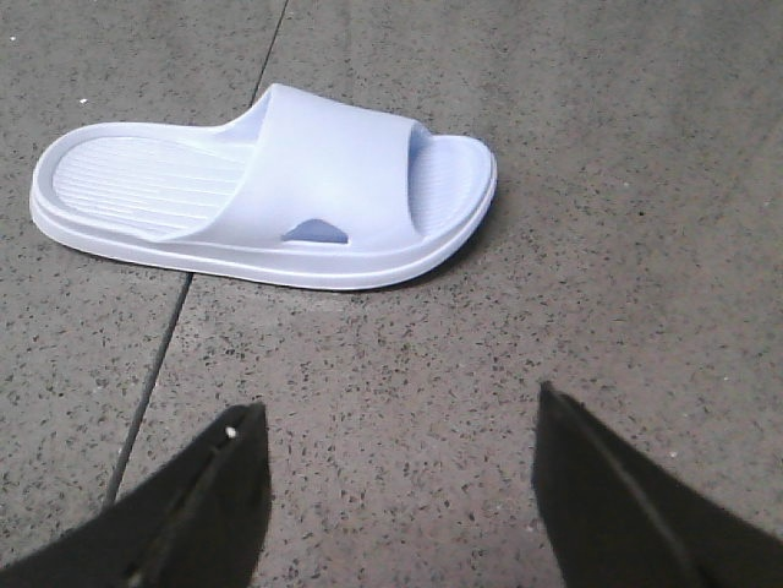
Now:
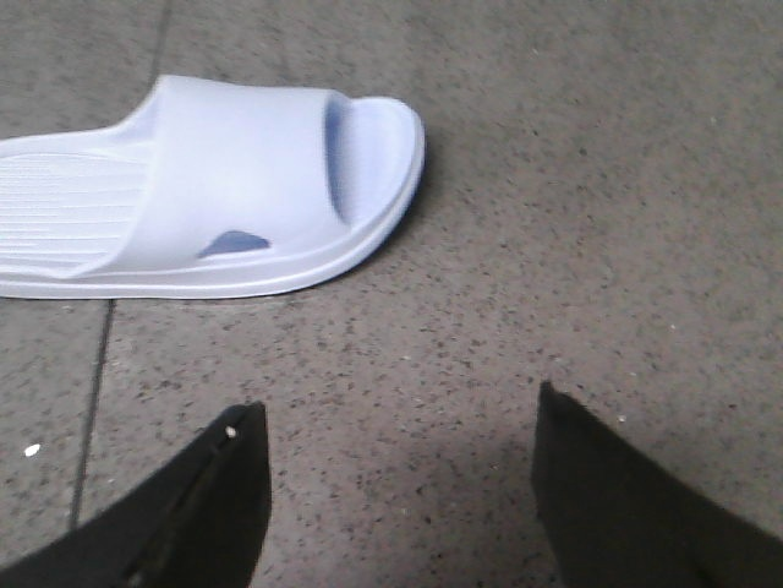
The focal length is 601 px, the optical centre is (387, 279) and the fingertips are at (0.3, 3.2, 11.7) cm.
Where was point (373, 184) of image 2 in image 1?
[446, 207]
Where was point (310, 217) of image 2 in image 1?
[387, 219]
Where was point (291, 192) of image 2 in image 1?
[374, 195]
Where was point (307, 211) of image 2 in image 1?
[385, 213]
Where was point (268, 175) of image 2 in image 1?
[355, 176]
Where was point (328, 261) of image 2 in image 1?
[397, 265]
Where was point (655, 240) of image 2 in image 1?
[709, 299]
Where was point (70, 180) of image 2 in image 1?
[172, 165]
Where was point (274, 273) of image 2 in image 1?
[346, 268]
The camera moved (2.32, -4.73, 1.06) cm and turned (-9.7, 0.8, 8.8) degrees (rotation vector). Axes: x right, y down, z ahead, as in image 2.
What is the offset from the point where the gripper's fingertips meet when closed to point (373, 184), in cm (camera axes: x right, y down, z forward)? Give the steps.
Same point in image 1: (446, 207)
Lens distortion: small
Corrected for the turn = (446, 207) rotated by (9.7, -0.8, -8.8) degrees = (419, 93)
Shift in y = 93 - 184 = -91 px
Pixels from centre = 93 - 279 = -186 px
Depth = (focal length * move down - pixels from centre * move ahead) / shift = (601 * (-4.73) - (-186) * 1.06) / (-91) = (-2842.73 - (-197.16)) / (-91) = -2645.57 / (-91) = 29.1 cm
Right of the camera = (x - centre x) * depth / focal length = (373 - 387) * 29.1 / 601 = -0.7 cm
Down from the camera = (y - centre y) * depth / focal length = (184 - 279) * 29.1 / 601 = -4.6 cm
Offset = (right, down, depth) - fingertips = (-0.7, -4.6, 29.1) - (0.3, 3.2, 11.7) = (-1.0, -7.8, 17.4) cm
Between the fingers? no
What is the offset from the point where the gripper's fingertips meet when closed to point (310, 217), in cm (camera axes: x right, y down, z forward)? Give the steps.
Same point in image 1: (387, 219)
Lens distortion: small
Corrected for the turn = (387, 219) rotated by (9.7, -0.8, -8.8) degrees = (361, 115)
Shift in y = 115 - 217 = -102 px
Pixels from centre = 115 - 279 = -164 px
Depth = (focal length * move down - pixels from centre * move ahead) / shift = (601 * (-4.73) - (-164) * 1.06) / (-102) = (-2842.73 - (-173.84)) / (-102) = -2668.89 / (-102) = 26.2 cm
Right of the camera = (x - centre x) * depth / focal length = (310 - 387) * 26.2 / 601 = -3.4 cm
Down from the camera = (y - centre y) * depth / focal length = (217 - 279) * 26.2 / 601 = -2.7 cm
Offset = (right, down, depth) - fingertips = (-3.4, -2.7, 26.2) - (0.3, 3.2, 11.7) = (-3.7, -5.9, 14.5) cm
Between the fingers? no
